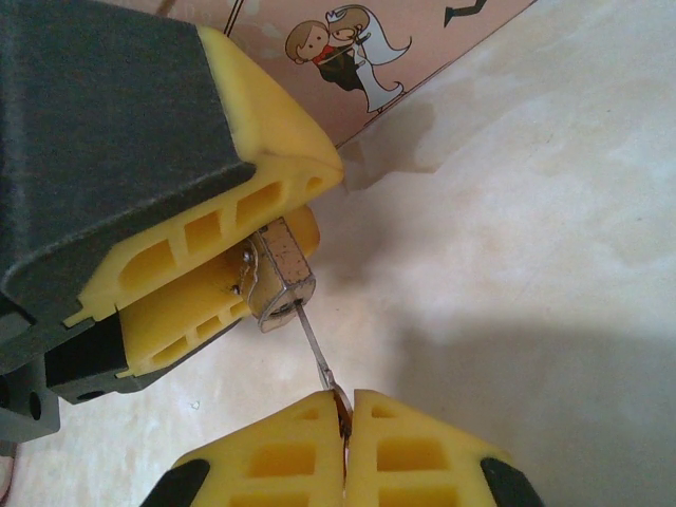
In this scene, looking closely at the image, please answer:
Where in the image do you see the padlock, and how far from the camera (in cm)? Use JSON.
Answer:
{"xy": [283, 273], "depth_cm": 8.7}

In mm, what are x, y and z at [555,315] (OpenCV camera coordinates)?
(43, 11, 82)

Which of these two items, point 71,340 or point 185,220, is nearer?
point 185,220

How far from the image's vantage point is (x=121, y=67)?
0.227ft

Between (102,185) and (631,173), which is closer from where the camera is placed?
(102,185)

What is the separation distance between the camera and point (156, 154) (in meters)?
0.063

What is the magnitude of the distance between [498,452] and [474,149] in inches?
2.91

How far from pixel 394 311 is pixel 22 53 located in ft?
0.303

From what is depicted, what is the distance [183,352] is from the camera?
0.108 meters

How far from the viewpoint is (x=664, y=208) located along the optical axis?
2.91 inches

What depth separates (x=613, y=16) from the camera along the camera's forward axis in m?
0.092

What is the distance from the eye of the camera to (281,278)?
3.41 inches

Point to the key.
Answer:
(312, 342)

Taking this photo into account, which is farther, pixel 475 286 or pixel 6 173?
pixel 475 286

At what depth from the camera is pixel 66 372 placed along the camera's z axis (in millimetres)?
88

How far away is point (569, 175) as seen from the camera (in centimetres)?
8.8

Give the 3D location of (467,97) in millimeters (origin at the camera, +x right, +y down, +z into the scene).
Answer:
(36, -45, 116)

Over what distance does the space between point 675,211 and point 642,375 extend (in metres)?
0.029

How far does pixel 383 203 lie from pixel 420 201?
1.4cm
